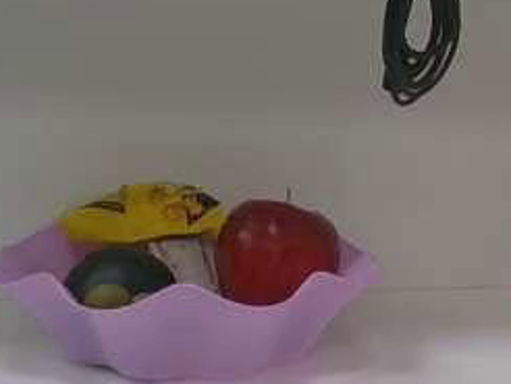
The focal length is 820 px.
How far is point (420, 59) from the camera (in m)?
0.377
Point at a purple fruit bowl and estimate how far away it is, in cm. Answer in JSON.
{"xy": [185, 333], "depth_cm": 39.9}
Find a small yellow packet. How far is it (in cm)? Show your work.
Position in the image: (152, 210)
Edge pixels: (59, 222), (220, 203)
Apparent span = √((220 - 59)² + (222 - 203)²) = 162 px
Physical span ≈ 9.3 cm
Depth = focal length × physical span / apparent span = 820 × 9.3 / 162 = 47.1 cm
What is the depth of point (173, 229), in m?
0.478
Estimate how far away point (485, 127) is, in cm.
63.1
